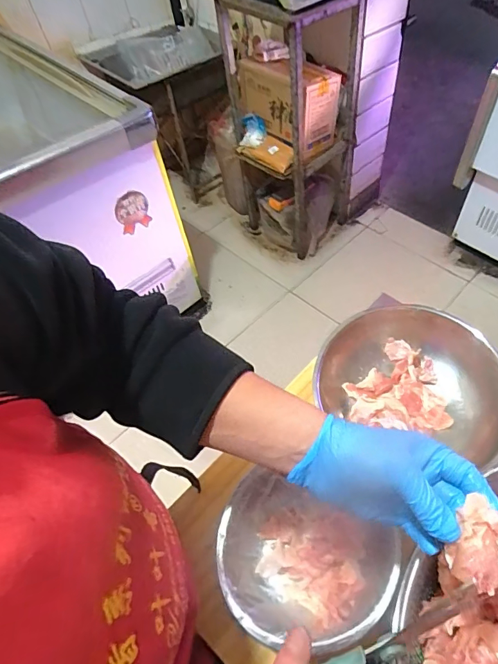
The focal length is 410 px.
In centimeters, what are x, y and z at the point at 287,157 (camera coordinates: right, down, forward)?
(16.9, -66.3, 154.1)

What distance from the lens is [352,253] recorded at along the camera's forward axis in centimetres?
196.0

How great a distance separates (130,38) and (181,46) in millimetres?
204

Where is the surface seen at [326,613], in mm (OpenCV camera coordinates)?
(97, 321, 478)

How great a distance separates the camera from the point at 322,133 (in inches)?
60.79

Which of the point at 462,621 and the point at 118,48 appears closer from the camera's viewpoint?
the point at 462,621

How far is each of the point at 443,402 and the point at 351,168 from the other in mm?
1546

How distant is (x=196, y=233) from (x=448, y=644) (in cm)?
196.1

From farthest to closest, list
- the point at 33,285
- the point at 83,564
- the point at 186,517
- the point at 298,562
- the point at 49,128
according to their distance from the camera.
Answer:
the point at 49,128
the point at 186,517
the point at 298,562
the point at 33,285
the point at 83,564

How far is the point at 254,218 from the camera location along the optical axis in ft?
6.811

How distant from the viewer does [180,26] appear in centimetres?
183.9

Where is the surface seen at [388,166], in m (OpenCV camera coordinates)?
(0.832, -0.960, 2.249)

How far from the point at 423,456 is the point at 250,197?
5.990ft

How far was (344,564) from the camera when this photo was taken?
49.3 centimetres

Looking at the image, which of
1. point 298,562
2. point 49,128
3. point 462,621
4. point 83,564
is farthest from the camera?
point 49,128

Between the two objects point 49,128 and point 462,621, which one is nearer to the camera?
point 462,621

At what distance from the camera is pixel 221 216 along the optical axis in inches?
83.49

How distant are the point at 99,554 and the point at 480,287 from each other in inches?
74.21

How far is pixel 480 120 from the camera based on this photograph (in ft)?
4.492

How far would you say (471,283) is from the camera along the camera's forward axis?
5.699 ft

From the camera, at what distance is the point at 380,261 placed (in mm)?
1912

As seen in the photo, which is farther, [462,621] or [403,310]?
[403,310]

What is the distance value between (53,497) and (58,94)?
4.734 feet
